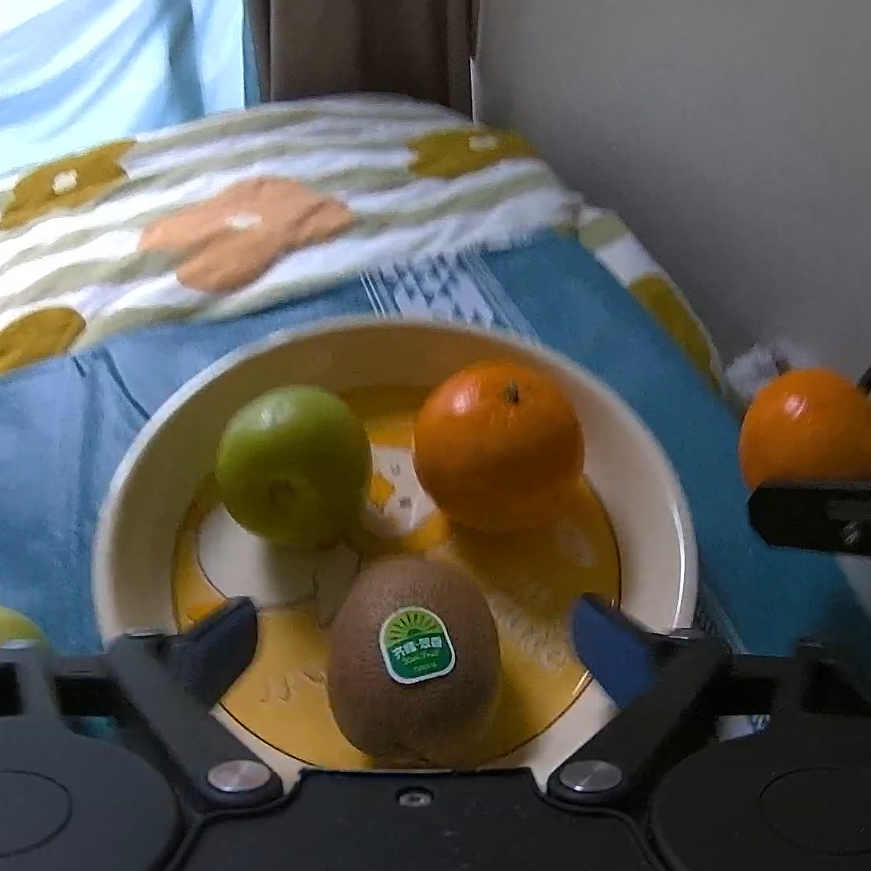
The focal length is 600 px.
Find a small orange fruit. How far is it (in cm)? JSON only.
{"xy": [498, 444], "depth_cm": 18.5}
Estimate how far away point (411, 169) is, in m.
0.833
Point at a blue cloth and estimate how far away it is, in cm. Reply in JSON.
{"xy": [73, 37], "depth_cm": 92.7}
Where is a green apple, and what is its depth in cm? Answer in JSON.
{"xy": [294, 454], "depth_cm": 18.1}
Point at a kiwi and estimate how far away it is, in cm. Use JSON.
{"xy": [414, 653], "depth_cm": 13.4}
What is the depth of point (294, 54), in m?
1.071
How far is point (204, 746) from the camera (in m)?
0.066
